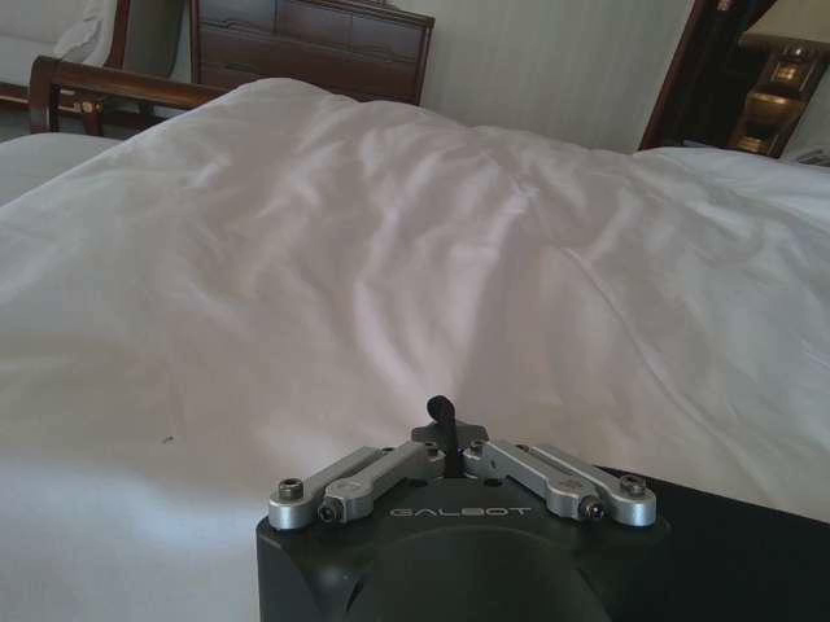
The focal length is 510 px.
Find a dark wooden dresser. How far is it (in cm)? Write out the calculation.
Pixel: (358, 48)
Edges: (192, 36), (427, 54)
Size in pixels = sqrt((427 - 192)^2 + (54 - 36)^2) = 236 px
True size ≈ 113.6 cm
Distance from the camera = focal length * true size / size in pixels = 510 * 113.6 / 236 = 245.5 cm
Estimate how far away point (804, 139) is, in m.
2.175
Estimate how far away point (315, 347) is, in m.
0.309
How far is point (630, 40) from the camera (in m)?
3.067
